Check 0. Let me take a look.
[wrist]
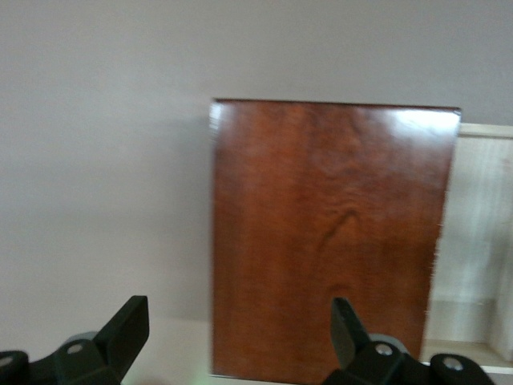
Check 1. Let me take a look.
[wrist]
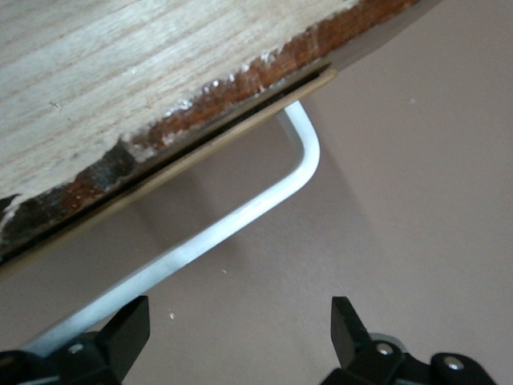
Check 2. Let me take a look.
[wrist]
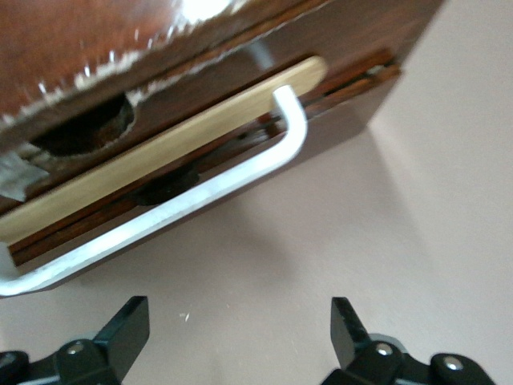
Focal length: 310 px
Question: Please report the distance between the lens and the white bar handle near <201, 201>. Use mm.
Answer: 142

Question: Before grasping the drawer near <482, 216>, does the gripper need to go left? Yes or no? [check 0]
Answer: no

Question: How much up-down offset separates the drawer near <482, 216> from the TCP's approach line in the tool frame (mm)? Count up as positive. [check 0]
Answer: 11

